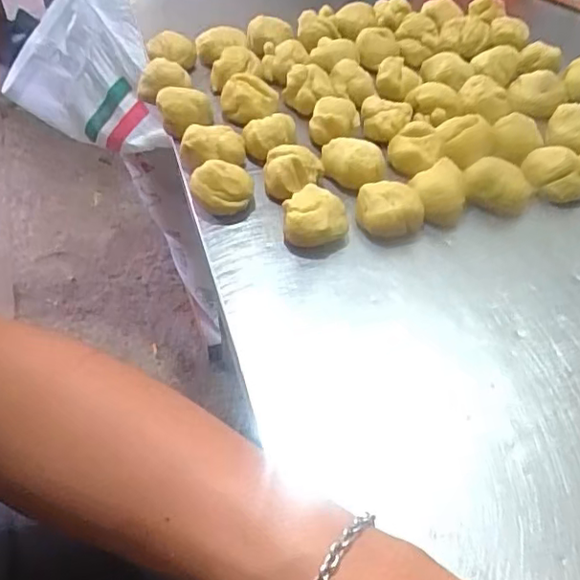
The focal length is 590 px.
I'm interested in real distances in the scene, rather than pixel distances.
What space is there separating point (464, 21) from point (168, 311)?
0.94m

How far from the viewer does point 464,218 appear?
1.392 ft

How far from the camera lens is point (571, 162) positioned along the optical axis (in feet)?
1.44

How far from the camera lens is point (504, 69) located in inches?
21.01

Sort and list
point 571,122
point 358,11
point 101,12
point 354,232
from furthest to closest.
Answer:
point 101,12 → point 358,11 → point 571,122 → point 354,232

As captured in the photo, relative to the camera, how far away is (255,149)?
45.7cm

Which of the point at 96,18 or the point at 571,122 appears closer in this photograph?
the point at 571,122

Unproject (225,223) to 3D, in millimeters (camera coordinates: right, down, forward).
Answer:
(-46, -47, 421)

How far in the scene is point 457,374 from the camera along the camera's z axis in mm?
347

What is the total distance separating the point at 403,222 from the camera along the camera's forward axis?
40.5cm

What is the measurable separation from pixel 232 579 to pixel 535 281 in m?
0.27

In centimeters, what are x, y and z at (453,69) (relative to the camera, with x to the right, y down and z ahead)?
(14.7, -19.8, 53.4)

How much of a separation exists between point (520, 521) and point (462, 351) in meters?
0.10

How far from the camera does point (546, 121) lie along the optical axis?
0.52m

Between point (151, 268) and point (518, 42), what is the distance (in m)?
1.02

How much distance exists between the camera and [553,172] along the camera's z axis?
1.436ft

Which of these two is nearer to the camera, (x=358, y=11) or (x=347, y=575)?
(x=347, y=575)

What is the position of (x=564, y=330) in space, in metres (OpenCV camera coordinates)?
(0.171, 0.025, 0.371)

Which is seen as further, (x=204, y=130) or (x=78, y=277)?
(x=78, y=277)

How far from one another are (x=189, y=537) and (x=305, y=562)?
5.4 centimetres

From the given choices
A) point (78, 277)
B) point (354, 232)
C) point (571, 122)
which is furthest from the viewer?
point (78, 277)

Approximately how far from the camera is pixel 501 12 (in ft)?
1.96

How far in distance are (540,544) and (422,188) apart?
0.779 ft
